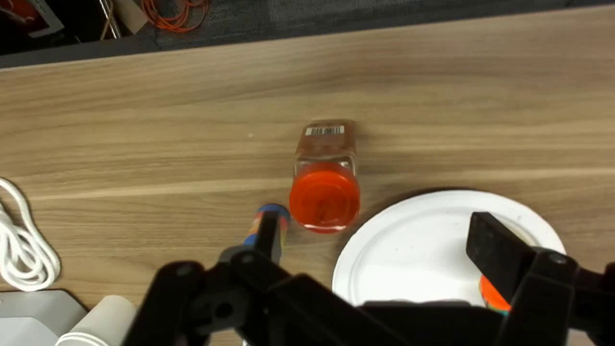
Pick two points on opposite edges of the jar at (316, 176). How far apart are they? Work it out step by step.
Real size ≈ 3.7 cm
Edges: (294, 176), (355, 176)
Size in pixels = 355 − 294 = 61 px
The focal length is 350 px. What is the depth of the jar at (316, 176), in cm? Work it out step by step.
Distance = focal length × real size ÷ size in pixels = 350 × 3.7 ÷ 61 = 21.2 cm
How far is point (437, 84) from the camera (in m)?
0.279
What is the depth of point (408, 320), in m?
0.090
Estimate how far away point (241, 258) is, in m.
0.113
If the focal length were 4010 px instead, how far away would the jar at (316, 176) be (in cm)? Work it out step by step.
Distance = focal length × real size ÷ size in pixels = 4010 × 3.7 ÷ 61 = 243.2 cm
